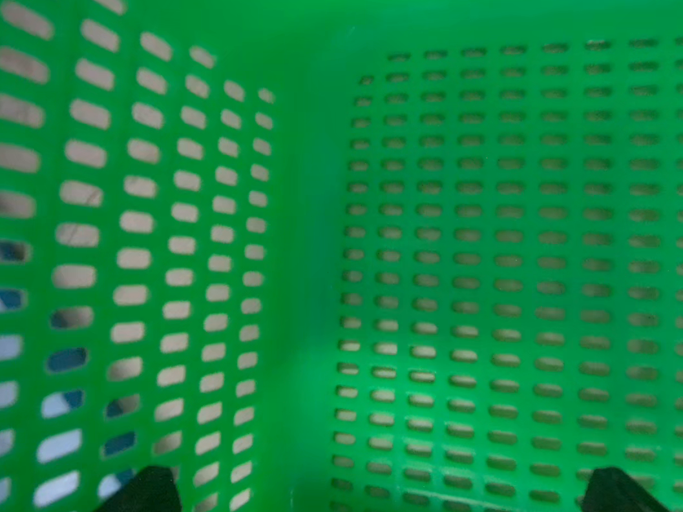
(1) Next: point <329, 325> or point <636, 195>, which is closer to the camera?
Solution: That would be point <636, 195>.
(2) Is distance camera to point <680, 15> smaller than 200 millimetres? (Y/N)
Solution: Y
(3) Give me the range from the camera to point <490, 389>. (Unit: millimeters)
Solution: It's about 168 millimetres away.
